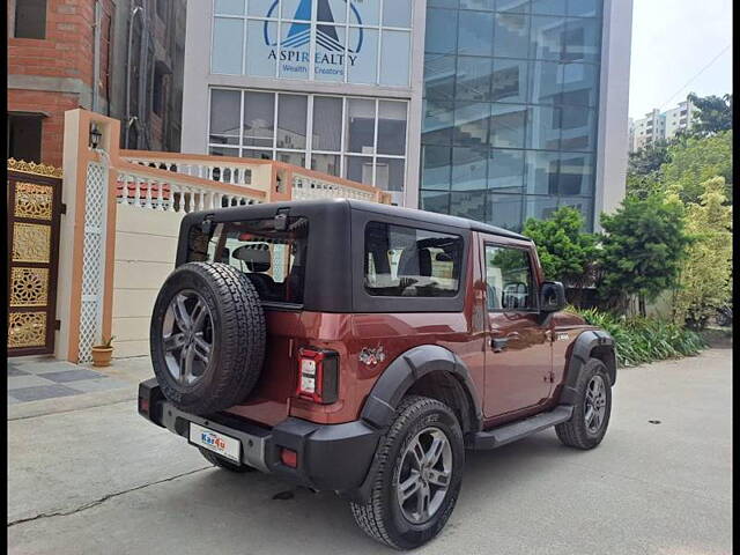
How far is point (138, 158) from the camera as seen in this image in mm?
9664

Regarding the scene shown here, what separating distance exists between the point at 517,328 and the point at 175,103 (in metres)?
17.2

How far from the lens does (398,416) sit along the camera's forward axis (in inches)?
118

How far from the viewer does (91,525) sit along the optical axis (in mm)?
3219

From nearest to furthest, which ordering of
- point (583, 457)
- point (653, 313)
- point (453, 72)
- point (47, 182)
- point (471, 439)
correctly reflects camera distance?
point (471, 439), point (583, 457), point (47, 182), point (653, 313), point (453, 72)

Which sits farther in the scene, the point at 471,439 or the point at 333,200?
the point at 471,439

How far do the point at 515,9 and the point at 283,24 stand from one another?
25.4 ft

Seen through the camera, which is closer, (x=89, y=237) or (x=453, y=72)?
(x=89, y=237)

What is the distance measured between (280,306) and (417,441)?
1053 millimetres

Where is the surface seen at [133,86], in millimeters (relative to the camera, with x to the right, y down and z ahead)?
(-5957, -4821, 14258)

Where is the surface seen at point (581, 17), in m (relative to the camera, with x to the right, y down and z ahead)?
(6.81, -8.37, 18.25)

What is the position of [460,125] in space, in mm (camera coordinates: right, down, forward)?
(2897, -4853, 18062)

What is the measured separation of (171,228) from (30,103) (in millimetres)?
5209

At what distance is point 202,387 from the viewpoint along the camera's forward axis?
288 cm

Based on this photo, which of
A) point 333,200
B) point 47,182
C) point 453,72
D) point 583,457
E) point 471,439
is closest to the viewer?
point 333,200

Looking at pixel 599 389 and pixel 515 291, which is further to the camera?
pixel 599 389

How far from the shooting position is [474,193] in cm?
1809

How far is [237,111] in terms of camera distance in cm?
1529

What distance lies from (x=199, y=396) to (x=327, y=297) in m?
0.84

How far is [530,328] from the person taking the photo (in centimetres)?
418

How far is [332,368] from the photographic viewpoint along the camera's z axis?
2787 millimetres

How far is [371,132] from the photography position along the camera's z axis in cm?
1545

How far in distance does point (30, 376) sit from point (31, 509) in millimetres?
3514
